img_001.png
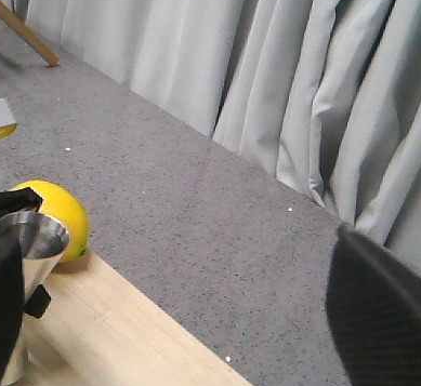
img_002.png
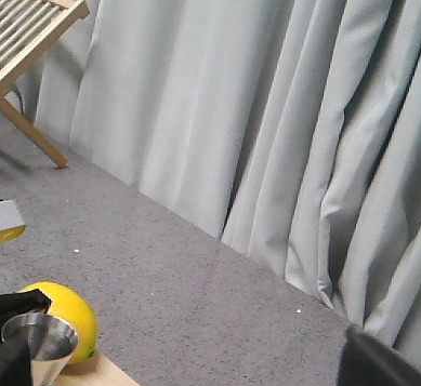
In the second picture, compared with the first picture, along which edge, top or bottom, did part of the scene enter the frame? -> Top
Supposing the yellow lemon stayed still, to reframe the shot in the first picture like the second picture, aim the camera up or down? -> Up
